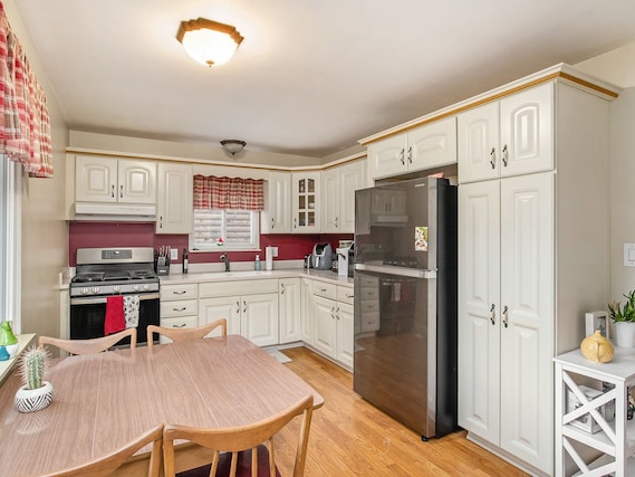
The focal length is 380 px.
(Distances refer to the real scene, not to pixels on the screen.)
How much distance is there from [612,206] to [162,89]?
10.2 ft

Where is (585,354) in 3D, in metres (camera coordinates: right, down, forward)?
(1.34, 0.58, 1.93)

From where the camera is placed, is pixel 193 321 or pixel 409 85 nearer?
pixel 409 85

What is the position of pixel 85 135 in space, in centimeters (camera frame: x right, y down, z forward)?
(-240, -106, 386)

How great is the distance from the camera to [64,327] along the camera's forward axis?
320cm

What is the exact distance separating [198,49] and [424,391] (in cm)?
242

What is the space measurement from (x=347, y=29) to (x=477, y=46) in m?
0.78

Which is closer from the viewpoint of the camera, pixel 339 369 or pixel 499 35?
pixel 499 35

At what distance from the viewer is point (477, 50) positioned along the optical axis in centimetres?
227

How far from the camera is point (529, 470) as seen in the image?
83.0 inches

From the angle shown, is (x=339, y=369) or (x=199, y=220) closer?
(x=339, y=369)

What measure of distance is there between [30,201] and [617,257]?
3.44m

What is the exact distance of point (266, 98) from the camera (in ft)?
10.0

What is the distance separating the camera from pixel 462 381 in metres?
2.47

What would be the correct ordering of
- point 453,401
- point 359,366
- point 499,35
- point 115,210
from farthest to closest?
1. point 115,210
2. point 359,366
3. point 453,401
4. point 499,35

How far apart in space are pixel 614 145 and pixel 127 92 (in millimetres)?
3305

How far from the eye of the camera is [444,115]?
2.53 metres

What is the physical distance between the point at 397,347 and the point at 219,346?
4.11 feet

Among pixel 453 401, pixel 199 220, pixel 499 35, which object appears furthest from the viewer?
pixel 199 220

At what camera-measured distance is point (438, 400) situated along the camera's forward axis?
2458 millimetres

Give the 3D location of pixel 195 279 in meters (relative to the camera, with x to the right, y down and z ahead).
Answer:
(-1.22, 0.41, 3.77)

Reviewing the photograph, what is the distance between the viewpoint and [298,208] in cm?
470

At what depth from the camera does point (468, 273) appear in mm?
2419
